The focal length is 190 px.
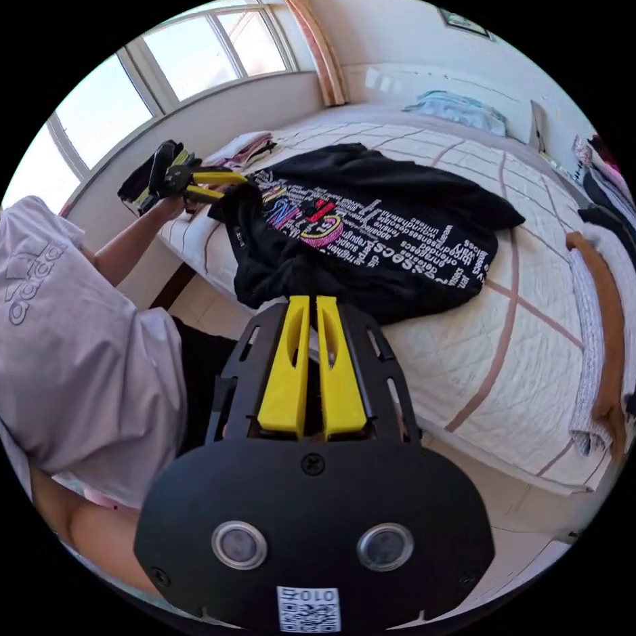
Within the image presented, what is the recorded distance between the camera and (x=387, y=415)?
0.061 m

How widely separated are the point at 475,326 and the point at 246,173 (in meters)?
0.819

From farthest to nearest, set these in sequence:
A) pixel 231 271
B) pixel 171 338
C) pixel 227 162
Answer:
pixel 227 162 → pixel 231 271 → pixel 171 338

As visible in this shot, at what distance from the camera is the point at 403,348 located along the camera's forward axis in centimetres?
19.9

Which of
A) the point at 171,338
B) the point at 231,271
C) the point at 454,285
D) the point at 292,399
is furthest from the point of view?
the point at 231,271

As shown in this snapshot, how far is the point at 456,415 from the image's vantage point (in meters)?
0.169

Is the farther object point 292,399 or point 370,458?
point 292,399

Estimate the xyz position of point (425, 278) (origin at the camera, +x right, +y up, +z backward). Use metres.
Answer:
(0.121, 0.046, -0.193)

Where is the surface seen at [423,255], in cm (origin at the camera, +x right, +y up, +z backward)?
(13.9, 8.3, -22.1)

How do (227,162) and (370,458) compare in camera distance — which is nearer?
(370,458)

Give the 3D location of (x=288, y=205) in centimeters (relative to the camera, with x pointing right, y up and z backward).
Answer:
(-6.1, 22.8, -34.7)

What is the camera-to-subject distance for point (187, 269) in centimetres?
141.7

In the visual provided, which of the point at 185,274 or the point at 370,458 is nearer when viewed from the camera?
the point at 370,458

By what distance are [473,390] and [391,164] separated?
39.1 cm

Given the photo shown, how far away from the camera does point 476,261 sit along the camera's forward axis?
0.629 ft

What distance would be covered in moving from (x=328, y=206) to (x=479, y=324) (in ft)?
0.996

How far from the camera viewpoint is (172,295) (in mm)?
1381

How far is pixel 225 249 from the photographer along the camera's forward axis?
0.370 m

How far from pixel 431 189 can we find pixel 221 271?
44.6 centimetres

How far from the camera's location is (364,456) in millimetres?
45

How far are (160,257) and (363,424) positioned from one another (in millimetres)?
1768

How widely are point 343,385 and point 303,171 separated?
461 millimetres

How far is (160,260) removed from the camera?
3.874 feet
